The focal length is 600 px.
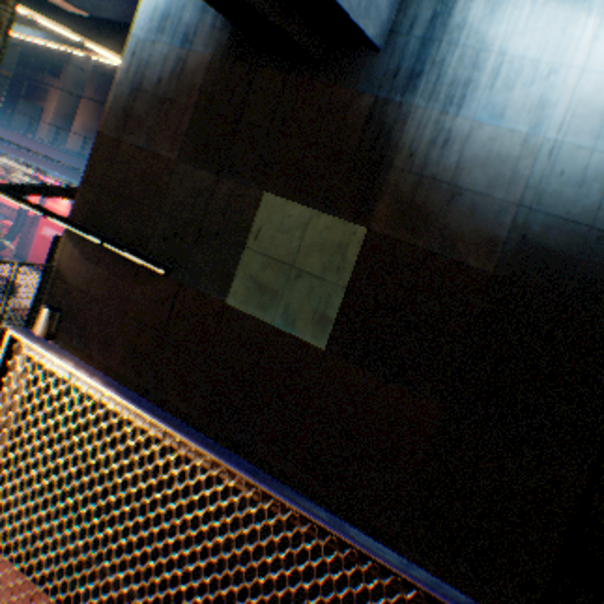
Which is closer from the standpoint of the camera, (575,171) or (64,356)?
(64,356)

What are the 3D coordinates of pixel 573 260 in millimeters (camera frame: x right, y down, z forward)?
(5420, -869, 11596)

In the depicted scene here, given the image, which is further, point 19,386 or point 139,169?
point 139,169

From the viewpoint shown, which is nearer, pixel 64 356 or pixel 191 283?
pixel 64 356

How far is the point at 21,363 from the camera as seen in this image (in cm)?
234

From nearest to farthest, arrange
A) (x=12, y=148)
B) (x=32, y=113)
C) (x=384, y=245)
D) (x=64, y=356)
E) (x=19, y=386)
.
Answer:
(x=64, y=356) < (x=19, y=386) < (x=384, y=245) < (x=12, y=148) < (x=32, y=113)

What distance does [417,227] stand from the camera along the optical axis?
13092mm

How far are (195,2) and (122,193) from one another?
5733mm

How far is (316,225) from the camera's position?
14270mm

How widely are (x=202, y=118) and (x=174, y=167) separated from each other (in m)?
1.54

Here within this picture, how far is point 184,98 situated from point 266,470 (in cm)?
1001

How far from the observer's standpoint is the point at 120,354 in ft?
56.0

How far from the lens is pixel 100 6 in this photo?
22.5 metres

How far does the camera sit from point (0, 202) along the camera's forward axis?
124 feet

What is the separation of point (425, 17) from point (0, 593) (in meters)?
13.5

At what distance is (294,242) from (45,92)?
63.9 meters

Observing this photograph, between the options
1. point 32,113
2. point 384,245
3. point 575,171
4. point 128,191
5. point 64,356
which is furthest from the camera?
point 32,113

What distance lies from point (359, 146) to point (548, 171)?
4297mm

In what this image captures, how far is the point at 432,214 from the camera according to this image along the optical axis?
12.9 m

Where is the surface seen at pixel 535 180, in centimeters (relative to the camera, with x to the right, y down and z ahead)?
(485, -256, 1192)

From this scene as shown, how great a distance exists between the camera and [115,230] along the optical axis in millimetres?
17280

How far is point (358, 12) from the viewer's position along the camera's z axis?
472 inches

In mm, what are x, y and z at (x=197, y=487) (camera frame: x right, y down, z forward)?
(-2573, 4533, 15775)
